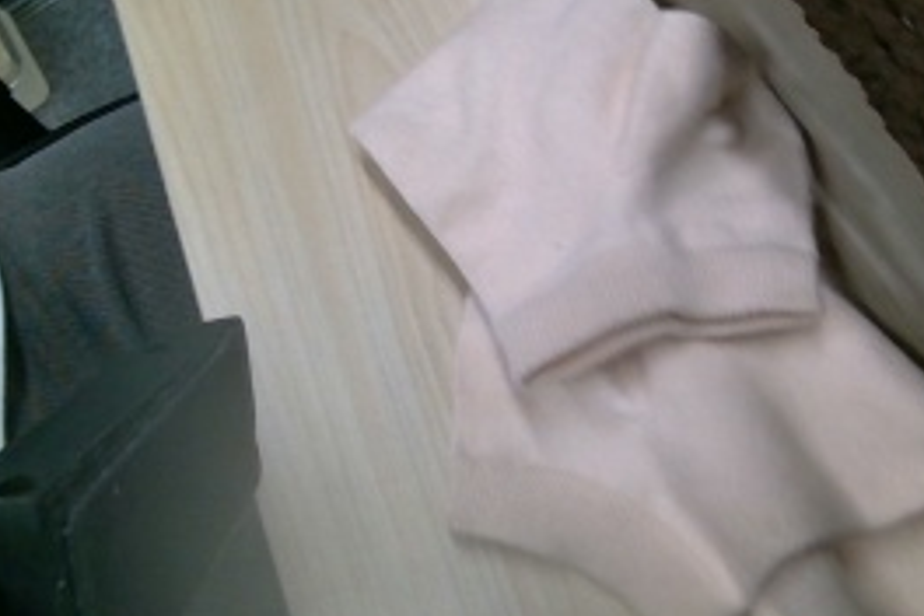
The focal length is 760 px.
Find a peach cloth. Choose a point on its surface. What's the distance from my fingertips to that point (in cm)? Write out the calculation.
Where the fingertips would meet: at (594, 341), depth ≈ 11.2 cm
Peach cloth: at (712, 463), depth ≈ 16.9 cm
Ahead = object depth - fingertip depth = 16.9 - 11.2 = 5.7 cm
Right of the fingertips ≈ 3.1 cm
Down from the fingertips ≈ 3.1 cm
Straight-line distance = √(ahead² + right² + down²) = √(5.7² + 3.1² + 3.1²) = 7.2 cm
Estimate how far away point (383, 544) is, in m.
0.182
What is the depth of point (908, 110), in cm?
16.8
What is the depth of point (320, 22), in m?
0.237
